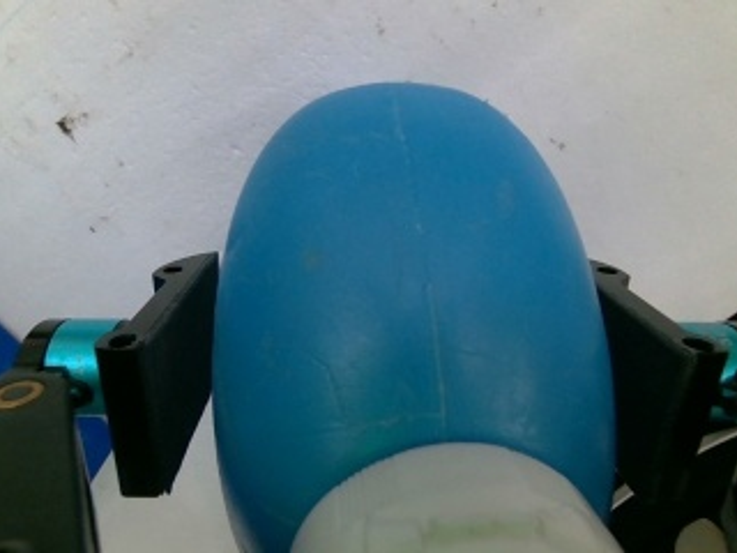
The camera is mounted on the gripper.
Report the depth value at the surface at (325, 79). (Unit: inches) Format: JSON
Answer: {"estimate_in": 8.0}
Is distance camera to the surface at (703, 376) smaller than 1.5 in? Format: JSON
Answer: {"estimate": false}
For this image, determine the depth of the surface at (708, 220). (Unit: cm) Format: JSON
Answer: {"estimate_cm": 23.4}
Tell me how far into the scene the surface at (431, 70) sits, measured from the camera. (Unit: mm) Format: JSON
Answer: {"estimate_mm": 206}
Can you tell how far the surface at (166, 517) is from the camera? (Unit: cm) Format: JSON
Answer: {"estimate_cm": 25.7}
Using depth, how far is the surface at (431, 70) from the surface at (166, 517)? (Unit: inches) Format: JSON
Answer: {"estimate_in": 10.0}
